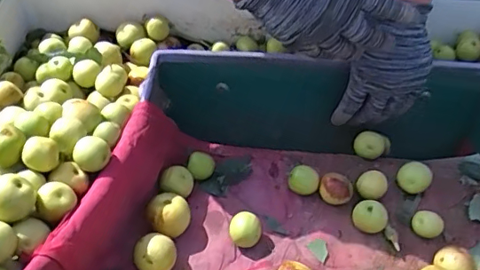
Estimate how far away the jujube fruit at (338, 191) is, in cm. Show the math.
Endpoints: (318, 189), (353, 189)
Real size: about 3.5 cm
Size in pixels = 353 - 318 = 35 px
Focal length: about 510 px
Distance = focal length * real size / size in pixels = 510 * 3.5 / 35 = 51.0 cm
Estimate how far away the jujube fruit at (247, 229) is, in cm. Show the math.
Endpoints: (245, 210), (245, 248)
Real size: about 3.7 cm
Size in pixels = 248 - 210 = 38 px
Distance = focal length * real size / size in pixels = 510 * 3.7 / 38 = 49.7 cm
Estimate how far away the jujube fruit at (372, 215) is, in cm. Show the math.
Endpoints: (351, 216), (388, 216)
Real size: about 3.7 cm
Size in pixels = 388 - 351 = 37 px
Distance = focal length * real size / size in pixels = 510 * 3.7 / 37 = 51.0 cm
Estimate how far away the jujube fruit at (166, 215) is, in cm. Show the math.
Endpoints: (172, 192), (172, 238)
Real size: about 4.4 cm
Size in pixels = 238 - 192 = 46 px
Distance = focal length * real size / size in pixels = 510 * 4.4 / 46 = 48.8 cm
